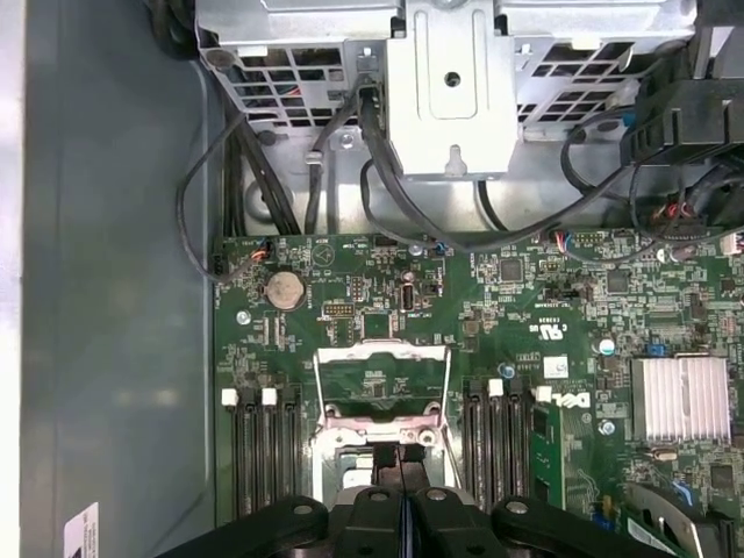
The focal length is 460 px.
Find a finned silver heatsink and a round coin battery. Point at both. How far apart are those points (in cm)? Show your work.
Finned silver heatsink: at (680, 396), depth ≈ 23.6 cm
Round coin battery: at (285, 287), depth ≈ 24.5 cm
Offset in the image plane ≈ 21.3 cm
Depth offset = 24.5 - 23.6 = 0.9 cm
Straight-line distance = sqrt(offset in the image plane^2 + depth offset^2) = sqrt(21.3^2 + 0.9^2) = 21.3 cm
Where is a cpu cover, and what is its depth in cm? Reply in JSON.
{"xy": [381, 350], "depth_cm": 24.9}
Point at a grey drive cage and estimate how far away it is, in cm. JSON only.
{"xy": [453, 80], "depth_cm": 17.7}
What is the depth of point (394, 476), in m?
0.132
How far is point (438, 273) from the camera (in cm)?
25.1
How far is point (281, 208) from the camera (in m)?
0.264
